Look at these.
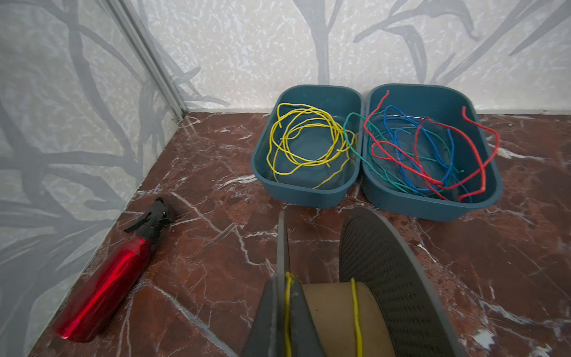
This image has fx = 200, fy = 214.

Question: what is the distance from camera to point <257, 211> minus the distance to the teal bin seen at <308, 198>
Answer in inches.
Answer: Approximately 1.8 inches

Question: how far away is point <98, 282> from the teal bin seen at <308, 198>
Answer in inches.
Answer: Approximately 11.7 inches

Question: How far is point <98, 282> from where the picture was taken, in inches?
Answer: Approximately 10.2 inches

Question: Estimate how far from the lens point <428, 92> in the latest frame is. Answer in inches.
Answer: Approximately 14.8 inches

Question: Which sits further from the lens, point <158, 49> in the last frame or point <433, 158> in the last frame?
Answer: Point <158, 49> in the last frame

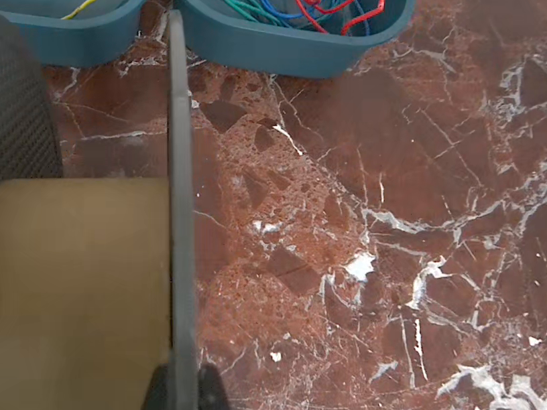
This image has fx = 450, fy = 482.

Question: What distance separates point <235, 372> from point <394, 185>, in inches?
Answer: Approximately 6.3 inches

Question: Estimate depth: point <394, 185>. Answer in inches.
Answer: Approximately 13.4 inches

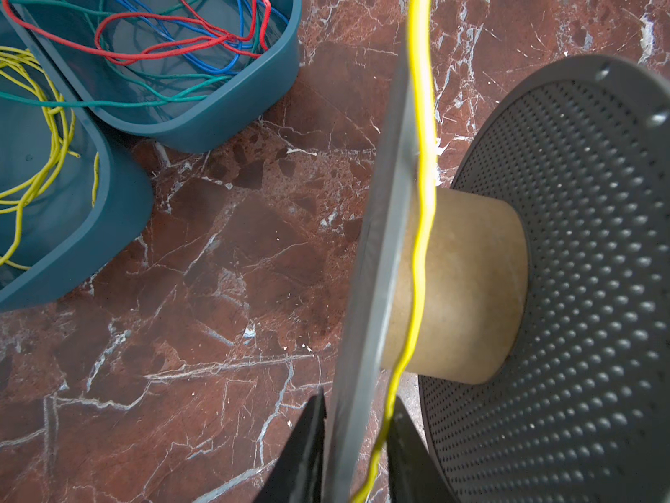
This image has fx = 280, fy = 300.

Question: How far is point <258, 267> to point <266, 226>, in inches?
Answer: Approximately 1.4 inches

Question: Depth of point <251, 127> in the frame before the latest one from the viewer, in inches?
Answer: Approximately 12.5 inches

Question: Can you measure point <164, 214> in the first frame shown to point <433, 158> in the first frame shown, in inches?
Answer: Approximately 18.4 inches

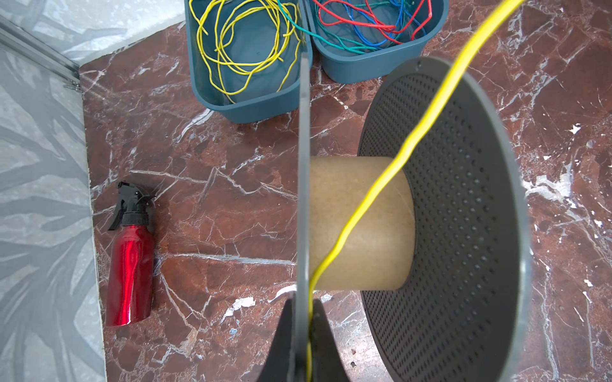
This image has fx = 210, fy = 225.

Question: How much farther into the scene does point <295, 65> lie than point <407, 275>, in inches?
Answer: Approximately 8.3 inches

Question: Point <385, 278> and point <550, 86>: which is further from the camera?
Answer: Point <550, 86>

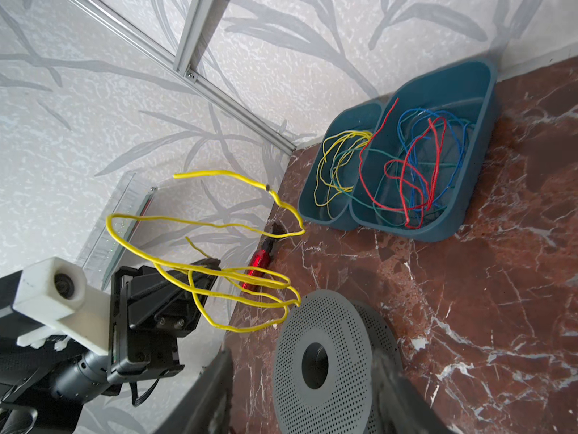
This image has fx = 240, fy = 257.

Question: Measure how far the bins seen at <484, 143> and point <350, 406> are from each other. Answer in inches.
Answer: Approximately 13.6 inches

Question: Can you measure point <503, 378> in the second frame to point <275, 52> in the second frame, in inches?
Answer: Approximately 9.3 inches

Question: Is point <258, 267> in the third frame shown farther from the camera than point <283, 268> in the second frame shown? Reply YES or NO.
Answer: NO

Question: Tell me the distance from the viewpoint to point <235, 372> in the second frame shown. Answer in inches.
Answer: Approximately 10.9 inches

